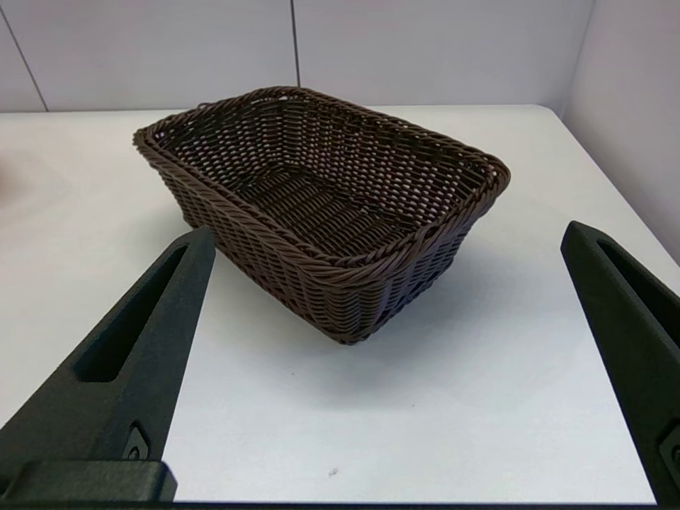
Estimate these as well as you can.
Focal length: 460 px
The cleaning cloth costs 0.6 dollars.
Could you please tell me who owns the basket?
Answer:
I'm sorry, but the photo doesn't show who owns the basket.
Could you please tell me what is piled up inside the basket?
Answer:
Actually, the basket appears to be empty.
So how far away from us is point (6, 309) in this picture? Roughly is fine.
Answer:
415 millimeters
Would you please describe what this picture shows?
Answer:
The picture shows an empty, dark brown woven basket on a white surface, with light panels behind it and two dark gripper fingers at the sides.
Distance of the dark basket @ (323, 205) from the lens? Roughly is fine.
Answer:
541 millimeters
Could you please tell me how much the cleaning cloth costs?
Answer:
The cleaning cloth costs 0.6 dollars.
